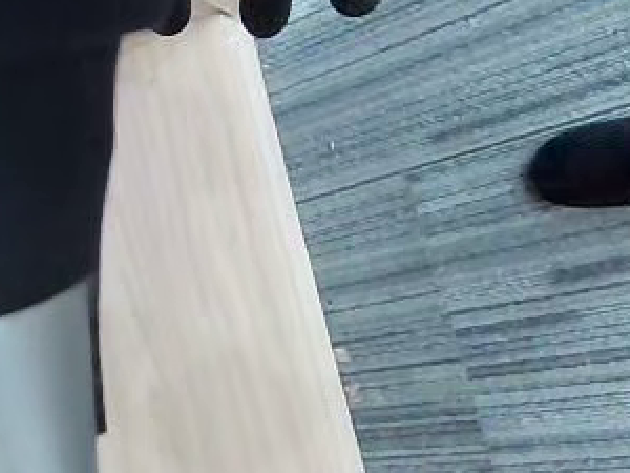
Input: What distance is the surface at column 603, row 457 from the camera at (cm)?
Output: That's 59.0 centimeters.
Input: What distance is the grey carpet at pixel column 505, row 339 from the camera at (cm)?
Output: That's 60.6 centimeters.
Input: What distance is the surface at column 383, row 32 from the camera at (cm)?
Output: That's 61.8 centimeters.
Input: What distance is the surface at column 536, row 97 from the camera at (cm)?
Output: That's 58.1 centimeters.
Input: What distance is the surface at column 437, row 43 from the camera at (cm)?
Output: That's 60.3 centimeters.
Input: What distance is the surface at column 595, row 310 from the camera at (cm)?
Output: That's 58.2 centimeters.
